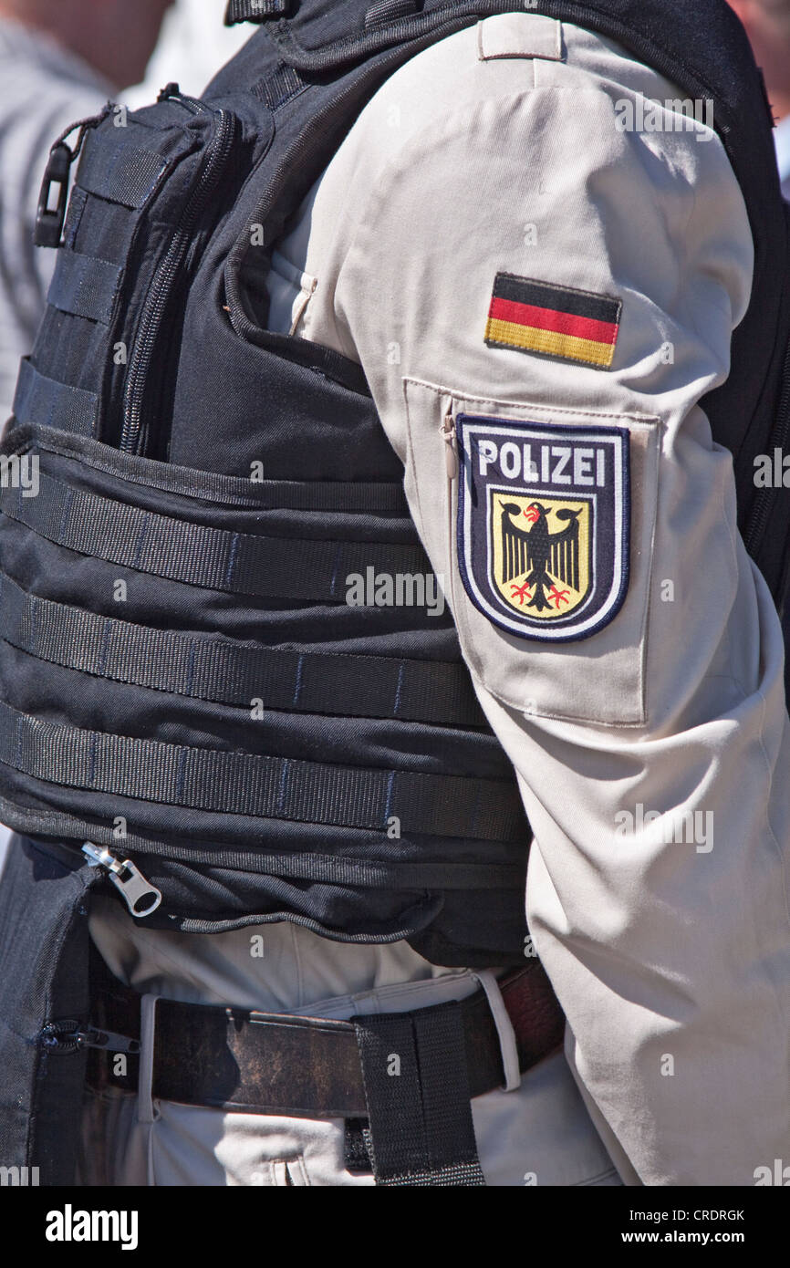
The black belt at (296, 1047) measures 46 mm across.
To grasp the black velcro fastener at (419, 1098), the gripper must open about 46 mm.
The polizei patch at (545, 525) is approximately 73 mm in width.
From the viewpoint of this photo, the polizei patch at (545, 525) is 782 mm away.
The pocket zipper at (171, 272) has a depth from the camera of 841 mm.
To grasp the pocket zipper at (171, 272), the gripper must open about 10 mm.
The black belt at (296, 1047) lies at roughly 853 mm from the camera.
